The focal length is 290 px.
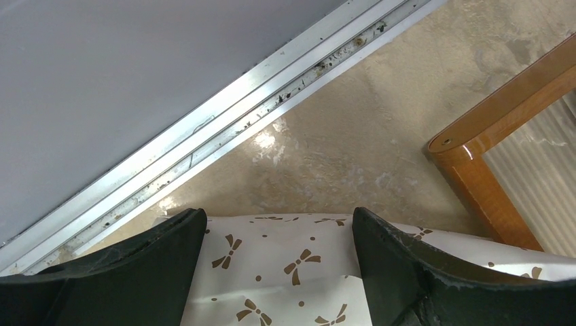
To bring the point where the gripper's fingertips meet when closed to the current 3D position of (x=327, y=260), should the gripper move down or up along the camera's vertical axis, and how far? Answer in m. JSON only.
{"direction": "down", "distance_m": 0.021}

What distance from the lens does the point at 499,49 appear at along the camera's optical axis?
0.615 ft

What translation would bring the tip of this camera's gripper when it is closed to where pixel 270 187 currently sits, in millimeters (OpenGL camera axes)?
(-7, 10, -51)

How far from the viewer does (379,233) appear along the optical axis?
10.7 centimetres

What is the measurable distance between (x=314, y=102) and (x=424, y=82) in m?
0.073

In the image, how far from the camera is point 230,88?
0.724 feet

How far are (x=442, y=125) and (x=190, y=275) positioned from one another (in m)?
0.175

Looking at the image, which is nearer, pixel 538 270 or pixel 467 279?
pixel 467 279

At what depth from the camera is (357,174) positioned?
0.198 metres

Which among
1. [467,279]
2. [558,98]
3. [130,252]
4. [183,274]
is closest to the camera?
[467,279]

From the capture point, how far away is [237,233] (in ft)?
0.506

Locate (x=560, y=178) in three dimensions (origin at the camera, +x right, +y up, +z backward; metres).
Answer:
(0.184, -0.009, -0.198)

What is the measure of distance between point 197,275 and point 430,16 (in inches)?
8.04

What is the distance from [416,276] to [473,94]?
0.163 m

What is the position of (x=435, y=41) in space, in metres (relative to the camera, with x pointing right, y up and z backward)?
(0.092, 0.080, -0.187)

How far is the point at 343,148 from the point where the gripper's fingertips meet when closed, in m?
0.072

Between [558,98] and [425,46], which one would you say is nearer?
[558,98]

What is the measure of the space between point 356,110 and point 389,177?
51mm

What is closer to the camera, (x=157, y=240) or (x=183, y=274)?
(x=157, y=240)

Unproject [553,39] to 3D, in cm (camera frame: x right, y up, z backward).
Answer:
(16.8, 8.1, -18.7)

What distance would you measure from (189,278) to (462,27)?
21.4 cm

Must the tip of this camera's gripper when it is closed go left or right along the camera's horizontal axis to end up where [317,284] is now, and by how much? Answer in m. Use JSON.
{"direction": "right", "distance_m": 0.019}

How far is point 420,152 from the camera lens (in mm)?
196

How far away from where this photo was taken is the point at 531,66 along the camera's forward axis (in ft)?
0.608

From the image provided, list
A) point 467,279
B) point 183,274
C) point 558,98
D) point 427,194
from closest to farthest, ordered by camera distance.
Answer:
point 467,279 → point 183,274 → point 558,98 → point 427,194

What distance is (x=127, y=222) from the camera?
0.665ft

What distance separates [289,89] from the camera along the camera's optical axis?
212mm
